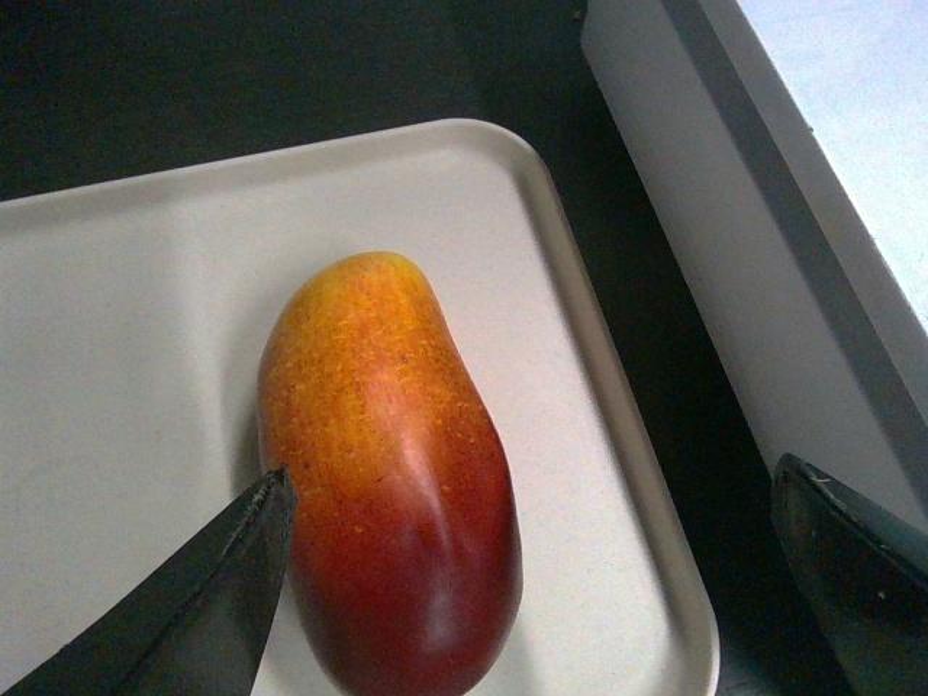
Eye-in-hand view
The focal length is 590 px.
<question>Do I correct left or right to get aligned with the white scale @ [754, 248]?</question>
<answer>Right.</answer>
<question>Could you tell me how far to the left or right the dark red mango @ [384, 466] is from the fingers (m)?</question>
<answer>Left 0.029 m.</answer>
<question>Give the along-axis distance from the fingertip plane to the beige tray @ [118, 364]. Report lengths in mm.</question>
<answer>93 mm.</answer>
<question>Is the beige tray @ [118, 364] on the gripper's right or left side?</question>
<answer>Left.</answer>
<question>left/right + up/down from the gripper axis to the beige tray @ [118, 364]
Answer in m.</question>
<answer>Left 0.129 m and down 0.030 m.</answer>
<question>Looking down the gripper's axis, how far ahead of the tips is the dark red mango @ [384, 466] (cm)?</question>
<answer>2.3 cm.</answer>
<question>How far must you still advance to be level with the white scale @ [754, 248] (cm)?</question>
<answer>7.3 cm.</answer>
